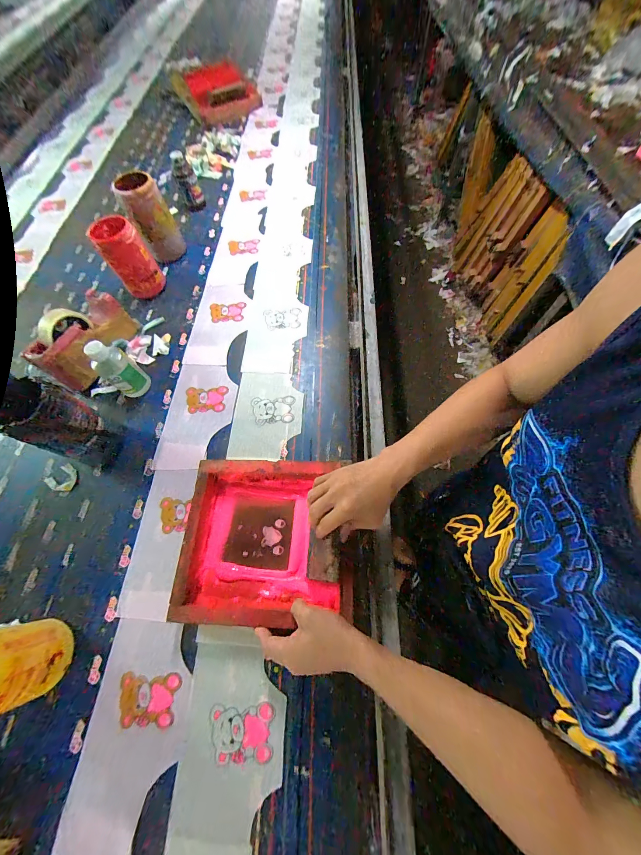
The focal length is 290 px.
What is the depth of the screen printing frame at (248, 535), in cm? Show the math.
Edges: (170, 595), (352, 595)
Physical size ~ 29.3 cm
Apparent size = 352 - 170 = 182 px
Distance from the camera = focal length * physical size / apparent size = 290 * 29.3 / 182 = 46.7 cm
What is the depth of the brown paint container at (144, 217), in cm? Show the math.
Edges: (125, 172), (176, 261)
Physical size ~ 25.2 cm
Apparent size = sqrt((176 - 125)**2 + (261 - 172)**2) = 103 px
Distance from the camera = focal length * physical size / apparent size = 290 * 25.2 / 103 = 71.0 cm
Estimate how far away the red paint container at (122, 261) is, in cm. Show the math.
Edges: (98, 218), (157, 296)
Physical size ~ 22.9 cm
Apparent size = sqrt((157 - 98)**2 + (296 - 218)**2) = 98 px
Distance from the camera = focal length * physical size / apparent size = 290 * 22.9 / 98 = 67.8 cm
